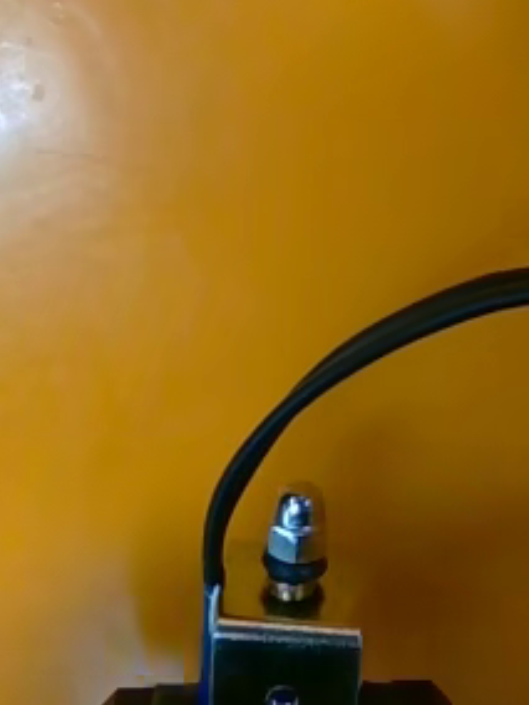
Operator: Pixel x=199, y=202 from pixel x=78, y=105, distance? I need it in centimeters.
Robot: 1.6 centimeters or so.
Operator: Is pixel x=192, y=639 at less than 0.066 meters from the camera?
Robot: No
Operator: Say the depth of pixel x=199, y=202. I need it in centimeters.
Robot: Looks like 10.5 centimeters.
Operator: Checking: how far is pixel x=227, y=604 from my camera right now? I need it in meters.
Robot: Estimated at 0.101 meters.
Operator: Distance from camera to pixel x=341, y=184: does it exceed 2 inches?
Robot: Yes
